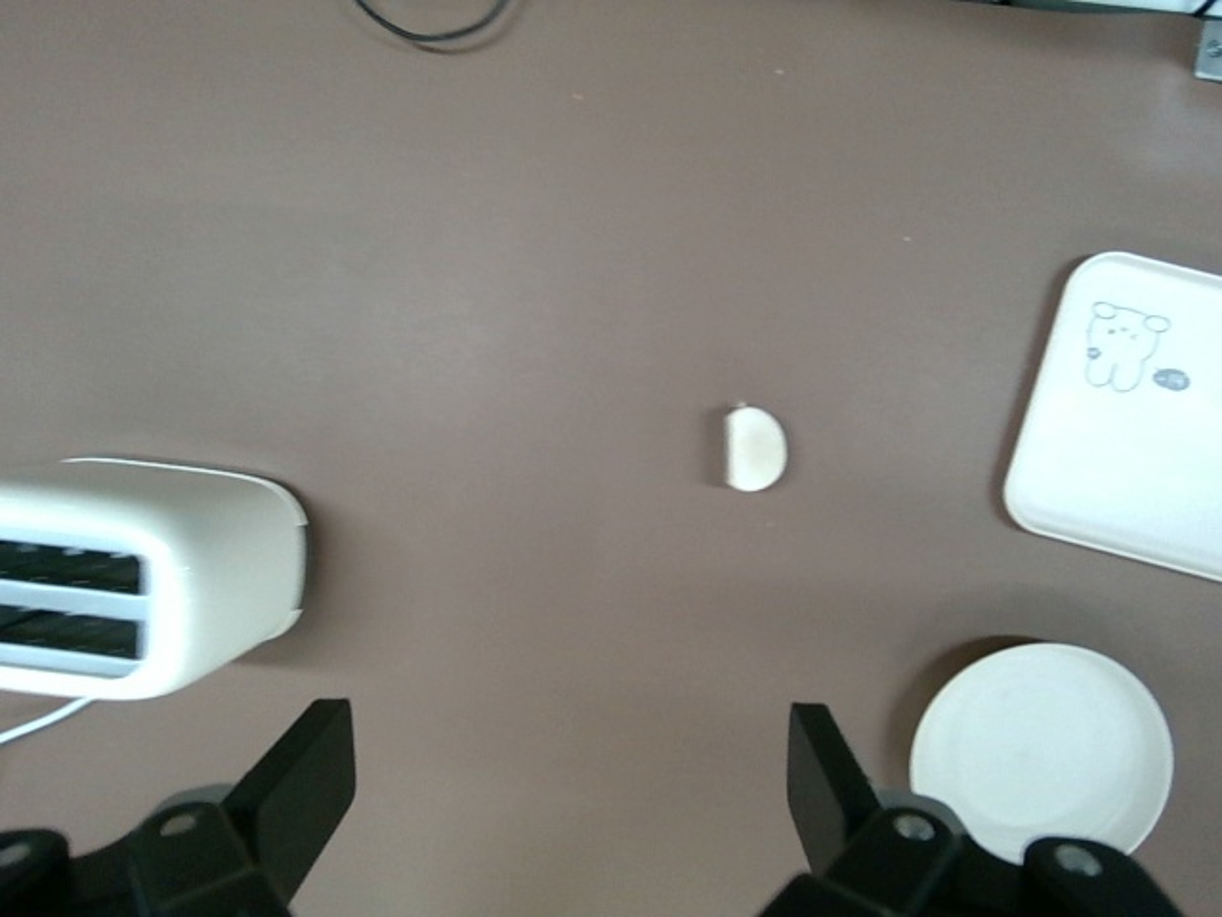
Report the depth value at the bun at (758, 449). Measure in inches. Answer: 22.1
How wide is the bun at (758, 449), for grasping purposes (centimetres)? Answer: 4.9
